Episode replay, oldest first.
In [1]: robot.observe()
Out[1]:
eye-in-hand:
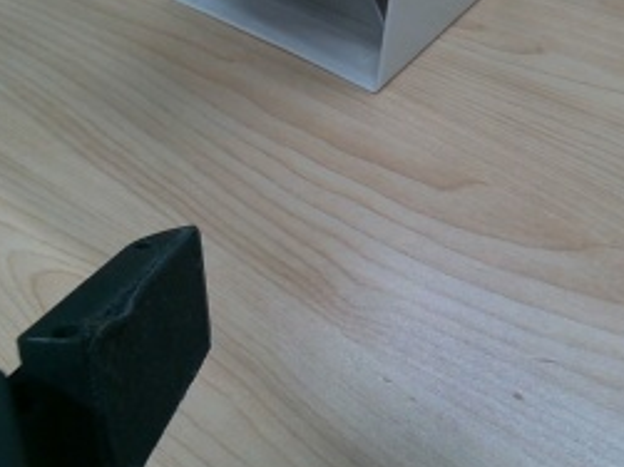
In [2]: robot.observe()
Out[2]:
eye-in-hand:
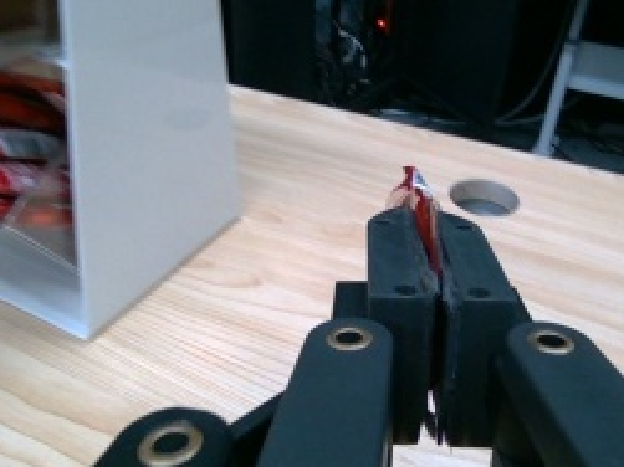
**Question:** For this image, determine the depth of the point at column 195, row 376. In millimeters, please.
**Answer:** 256 mm

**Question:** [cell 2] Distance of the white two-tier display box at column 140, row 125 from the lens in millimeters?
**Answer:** 263 mm

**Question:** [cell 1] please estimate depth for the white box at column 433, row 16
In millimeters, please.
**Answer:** 250 mm

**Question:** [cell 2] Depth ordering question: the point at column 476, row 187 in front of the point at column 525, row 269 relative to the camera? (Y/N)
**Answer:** N

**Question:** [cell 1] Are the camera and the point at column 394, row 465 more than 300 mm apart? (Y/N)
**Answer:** N

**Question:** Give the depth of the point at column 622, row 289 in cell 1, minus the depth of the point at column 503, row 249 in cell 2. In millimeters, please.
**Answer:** -148 mm

